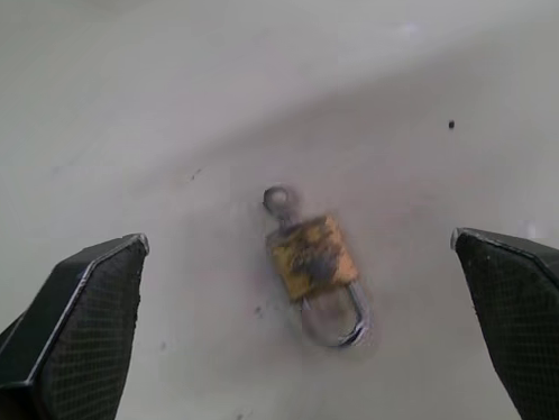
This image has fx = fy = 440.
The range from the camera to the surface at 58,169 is 14.8 centimeters.
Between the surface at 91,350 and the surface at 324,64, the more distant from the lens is the surface at 324,64.
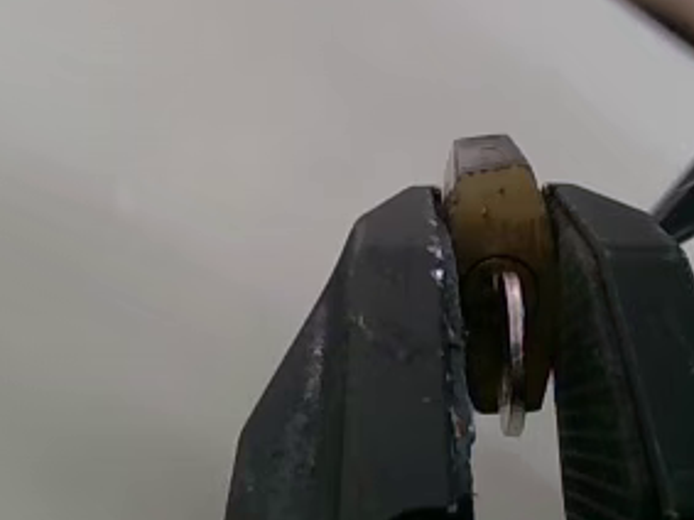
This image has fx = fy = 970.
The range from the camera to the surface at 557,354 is 8.7 centimeters.
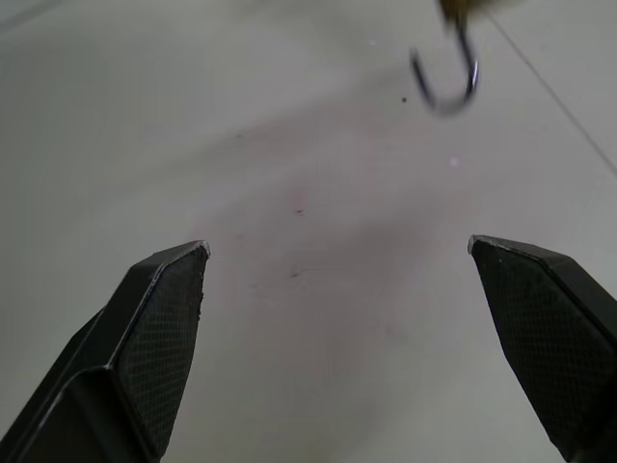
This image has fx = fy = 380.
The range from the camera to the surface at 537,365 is 7.2 centimeters.
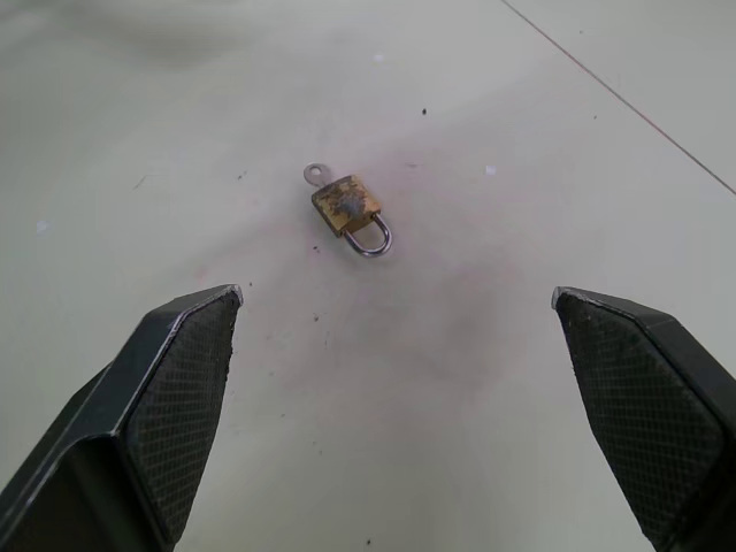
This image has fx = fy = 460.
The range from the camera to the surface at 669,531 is 6.5 centimeters.
